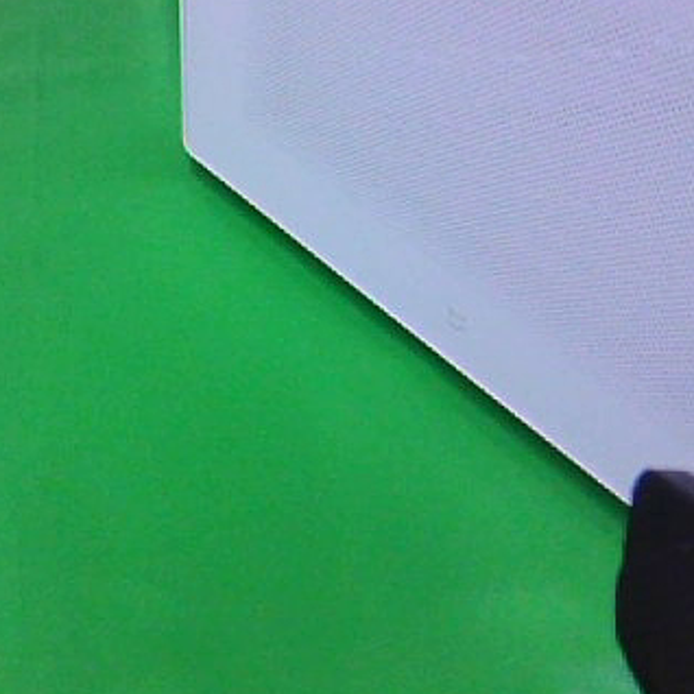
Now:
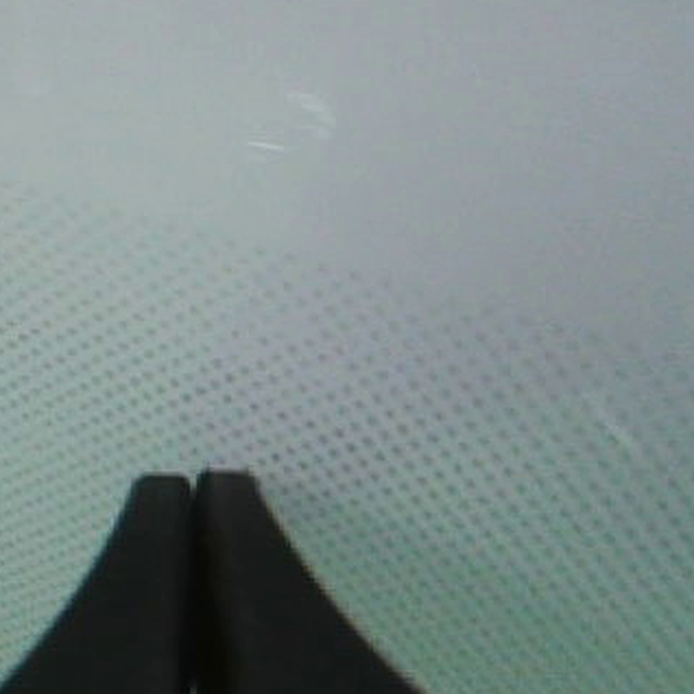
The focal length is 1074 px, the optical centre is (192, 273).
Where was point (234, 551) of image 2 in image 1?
on the gripper
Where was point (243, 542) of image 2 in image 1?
on the gripper
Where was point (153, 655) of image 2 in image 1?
on the gripper
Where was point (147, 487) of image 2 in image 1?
on the gripper
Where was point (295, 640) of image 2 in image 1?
on the gripper
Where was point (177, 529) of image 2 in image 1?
on the gripper
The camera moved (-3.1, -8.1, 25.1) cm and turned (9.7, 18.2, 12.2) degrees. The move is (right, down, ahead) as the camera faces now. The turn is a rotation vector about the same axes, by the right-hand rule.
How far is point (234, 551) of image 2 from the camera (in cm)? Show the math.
Same point in image 1: it moves with the camera, so can't triangulate
Depth ≈ 9.7 cm
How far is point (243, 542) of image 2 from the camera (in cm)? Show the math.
Same point in image 1: it moves with the camera, so can't triangulate
Depth ≈ 9.9 cm
